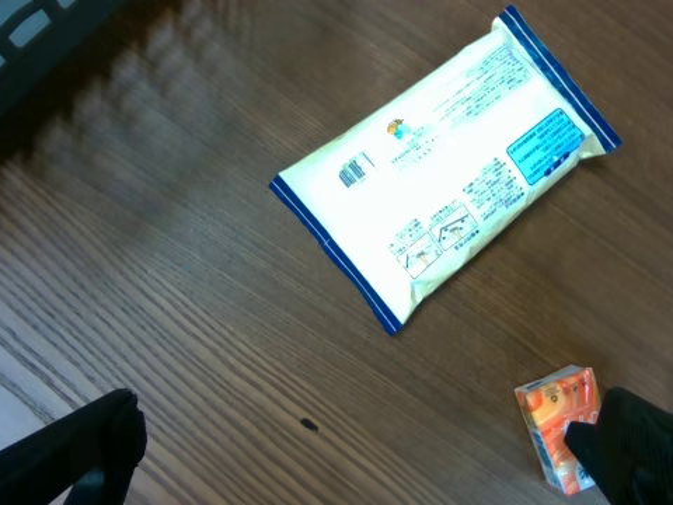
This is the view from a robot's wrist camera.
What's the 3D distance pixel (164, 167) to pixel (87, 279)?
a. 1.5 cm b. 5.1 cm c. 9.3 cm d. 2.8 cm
c
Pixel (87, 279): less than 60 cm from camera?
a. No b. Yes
b
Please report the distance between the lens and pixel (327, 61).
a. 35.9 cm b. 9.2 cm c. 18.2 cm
a
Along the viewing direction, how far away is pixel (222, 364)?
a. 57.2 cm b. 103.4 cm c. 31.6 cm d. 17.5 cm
c
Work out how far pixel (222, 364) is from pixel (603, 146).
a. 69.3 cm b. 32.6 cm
b
